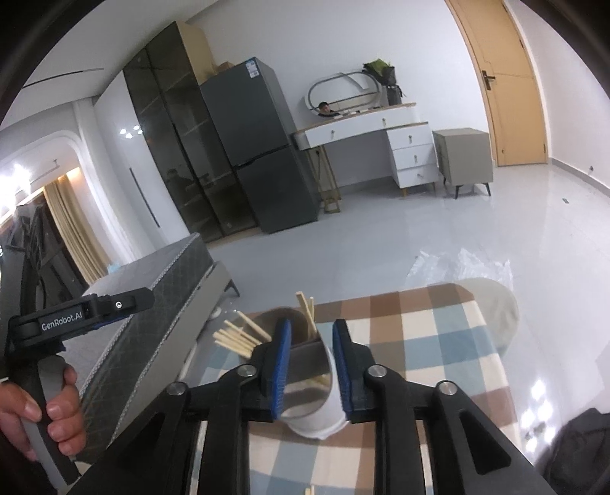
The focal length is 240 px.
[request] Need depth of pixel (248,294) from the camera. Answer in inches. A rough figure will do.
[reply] About 52 in
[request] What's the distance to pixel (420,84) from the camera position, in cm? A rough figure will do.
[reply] About 145 cm
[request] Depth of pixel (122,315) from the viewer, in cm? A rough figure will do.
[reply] About 14 cm
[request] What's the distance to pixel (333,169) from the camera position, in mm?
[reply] About 2112 mm
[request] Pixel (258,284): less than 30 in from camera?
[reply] No
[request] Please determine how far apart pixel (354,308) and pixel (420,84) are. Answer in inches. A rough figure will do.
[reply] About 84 in
